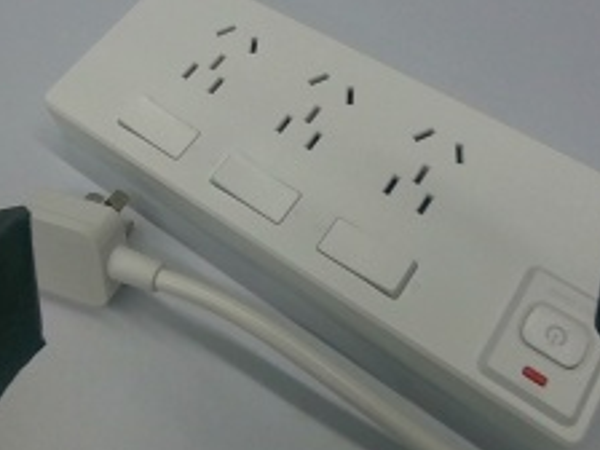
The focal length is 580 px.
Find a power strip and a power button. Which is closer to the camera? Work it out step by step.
Power strip: pixel (325, 191), depth ≈ 19.6 cm
Power button: pixel (550, 336), depth ≈ 16.7 cm
Depths: 16.7 < 19.6
Answer: power button
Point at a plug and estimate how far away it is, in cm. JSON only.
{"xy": [70, 247], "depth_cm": 18.8}
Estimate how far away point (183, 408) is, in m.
0.192
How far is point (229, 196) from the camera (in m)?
0.199
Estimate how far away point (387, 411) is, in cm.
17.0
